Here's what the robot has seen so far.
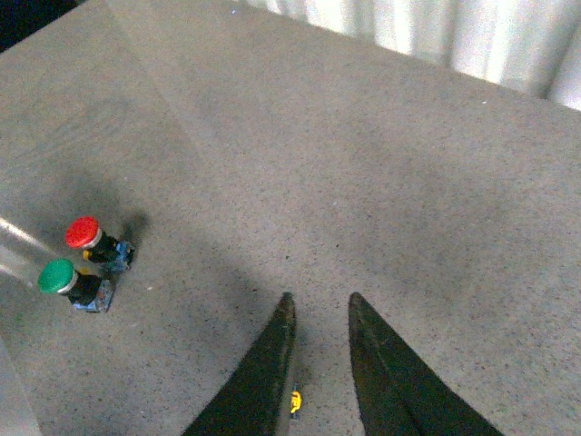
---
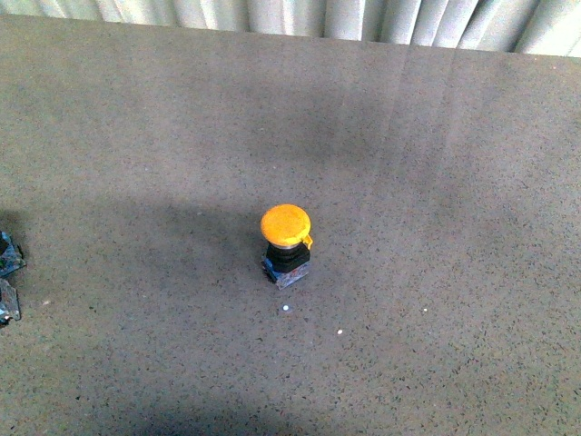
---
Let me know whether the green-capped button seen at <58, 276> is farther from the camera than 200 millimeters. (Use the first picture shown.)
Yes.
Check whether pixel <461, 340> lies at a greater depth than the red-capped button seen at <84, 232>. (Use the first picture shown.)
No.
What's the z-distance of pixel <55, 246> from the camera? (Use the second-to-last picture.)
About 465 millimeters.
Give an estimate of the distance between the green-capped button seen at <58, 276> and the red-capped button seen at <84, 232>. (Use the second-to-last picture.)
About 50 millimeters.
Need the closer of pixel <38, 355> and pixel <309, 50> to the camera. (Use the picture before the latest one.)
Pixel <38, 355>.
